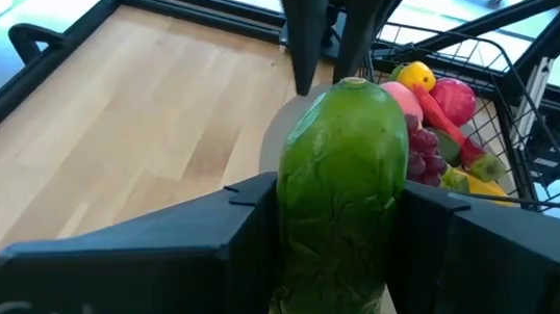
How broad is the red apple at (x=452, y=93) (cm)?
7.5 cm
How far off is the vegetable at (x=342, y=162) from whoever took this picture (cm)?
8.3 cm
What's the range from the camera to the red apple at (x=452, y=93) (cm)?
49.8 cm
